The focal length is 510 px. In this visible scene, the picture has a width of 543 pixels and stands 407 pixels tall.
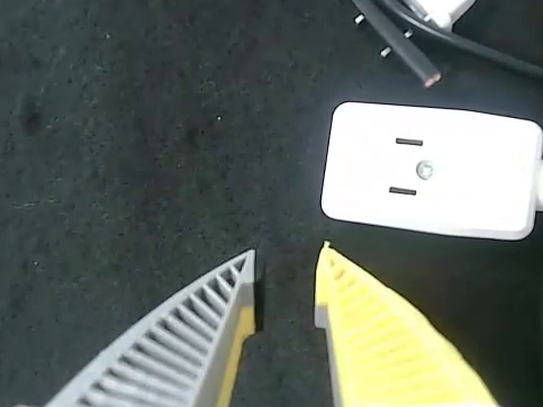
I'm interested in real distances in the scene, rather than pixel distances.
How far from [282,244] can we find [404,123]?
5.2cm

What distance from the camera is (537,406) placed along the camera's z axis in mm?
123

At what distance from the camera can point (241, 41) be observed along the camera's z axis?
0.523 ft

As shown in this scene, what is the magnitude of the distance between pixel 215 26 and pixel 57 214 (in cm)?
8.1

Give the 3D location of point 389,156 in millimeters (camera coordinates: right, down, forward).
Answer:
(28, -11, 118)

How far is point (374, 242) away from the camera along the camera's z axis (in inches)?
5.49

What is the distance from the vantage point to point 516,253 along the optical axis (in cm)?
12.7

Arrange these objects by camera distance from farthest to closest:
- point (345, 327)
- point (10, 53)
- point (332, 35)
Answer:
1. point (10, 53)
2. point (332, 35)
3. point (345, 327)

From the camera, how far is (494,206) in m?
0.110

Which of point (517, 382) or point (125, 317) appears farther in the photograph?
point (125, 317)

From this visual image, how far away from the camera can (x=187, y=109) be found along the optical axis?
16.3 cm

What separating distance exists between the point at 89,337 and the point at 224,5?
0.375 ft

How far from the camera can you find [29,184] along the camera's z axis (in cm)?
18.0

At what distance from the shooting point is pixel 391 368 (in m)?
0.092

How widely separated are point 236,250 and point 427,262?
55 mm

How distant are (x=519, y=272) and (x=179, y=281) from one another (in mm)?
97

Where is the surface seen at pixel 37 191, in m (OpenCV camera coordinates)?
(-0.080, -0.004, 0.178)

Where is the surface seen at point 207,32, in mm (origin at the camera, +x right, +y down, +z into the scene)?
(-21, -55, 164)

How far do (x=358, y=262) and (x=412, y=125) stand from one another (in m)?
0.043

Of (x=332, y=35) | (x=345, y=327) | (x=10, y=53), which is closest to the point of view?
(x=345, y=327)

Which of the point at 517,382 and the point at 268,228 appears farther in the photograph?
the point at 268,228

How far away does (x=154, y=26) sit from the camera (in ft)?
0.559

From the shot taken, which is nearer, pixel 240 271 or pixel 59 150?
pixel 240 271
